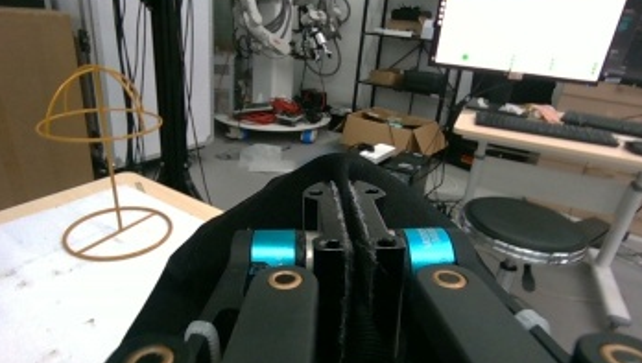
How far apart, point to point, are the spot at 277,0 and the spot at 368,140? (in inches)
49.5in or so.
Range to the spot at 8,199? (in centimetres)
Around 179.1cm.
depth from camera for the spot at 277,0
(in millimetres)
That's 3000mm.
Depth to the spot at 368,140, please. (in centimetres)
Estimated at 282.8cm.
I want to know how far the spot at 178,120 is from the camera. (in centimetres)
Looks like 155.0cm.
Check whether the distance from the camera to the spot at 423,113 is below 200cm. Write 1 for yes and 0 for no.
0
